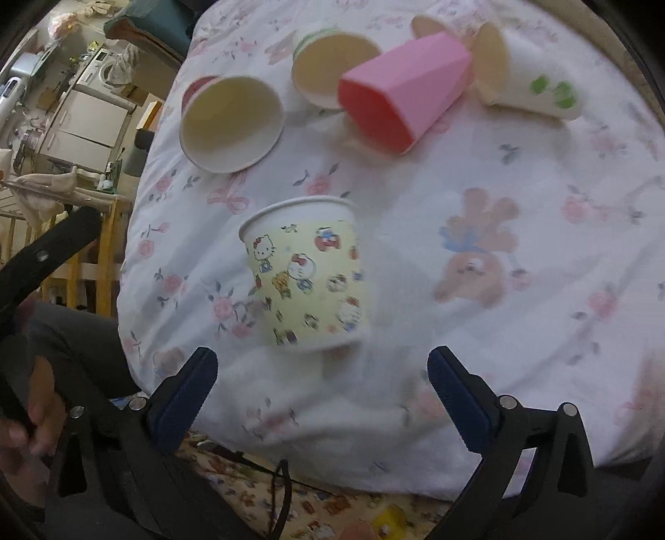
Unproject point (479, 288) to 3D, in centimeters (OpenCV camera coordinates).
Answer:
(9.1, 0.7, 12.8)

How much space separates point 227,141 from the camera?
189 millimetres

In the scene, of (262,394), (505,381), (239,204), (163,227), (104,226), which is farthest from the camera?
(104,226)

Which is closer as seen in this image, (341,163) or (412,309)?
(412,309)

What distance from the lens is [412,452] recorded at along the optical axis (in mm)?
124

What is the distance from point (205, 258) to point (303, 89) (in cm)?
16.4

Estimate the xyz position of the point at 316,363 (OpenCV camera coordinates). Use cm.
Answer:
(-0.4, 5.8, 16.3)

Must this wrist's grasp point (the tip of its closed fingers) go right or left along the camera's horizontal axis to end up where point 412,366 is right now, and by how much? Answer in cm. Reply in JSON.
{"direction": "right", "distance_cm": 5.1}

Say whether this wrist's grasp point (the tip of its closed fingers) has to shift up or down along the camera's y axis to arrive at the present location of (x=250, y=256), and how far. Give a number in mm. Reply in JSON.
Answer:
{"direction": "up", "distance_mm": 47}

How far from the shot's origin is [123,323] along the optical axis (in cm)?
22.8

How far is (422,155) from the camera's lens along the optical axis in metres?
0.154

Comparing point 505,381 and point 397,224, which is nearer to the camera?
point 505,381

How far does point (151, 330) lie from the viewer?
217 mm

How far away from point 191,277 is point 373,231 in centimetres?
16.3

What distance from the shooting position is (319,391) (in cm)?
15.4

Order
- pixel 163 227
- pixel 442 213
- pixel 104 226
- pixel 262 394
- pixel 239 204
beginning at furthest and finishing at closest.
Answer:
pixel 104 226
pixel 163 227
pixel 239 204
pixel 262 394
pixel 442 213

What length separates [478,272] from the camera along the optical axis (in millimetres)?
130

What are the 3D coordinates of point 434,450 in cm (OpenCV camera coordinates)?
(6.9, 10.7, 11.9)

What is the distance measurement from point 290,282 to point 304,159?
0.399 feet

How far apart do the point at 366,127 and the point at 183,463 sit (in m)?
0.467

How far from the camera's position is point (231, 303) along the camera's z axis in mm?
194

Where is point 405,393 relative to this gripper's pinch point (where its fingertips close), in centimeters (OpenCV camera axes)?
(4.7, 3.1, 0.2)

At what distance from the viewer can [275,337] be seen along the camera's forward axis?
0.417 ft

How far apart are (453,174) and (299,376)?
0.564ft

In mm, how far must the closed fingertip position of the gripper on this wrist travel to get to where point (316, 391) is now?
47

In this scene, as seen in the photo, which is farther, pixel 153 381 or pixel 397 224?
pixel 153 381

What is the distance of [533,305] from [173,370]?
29.1 centimetres
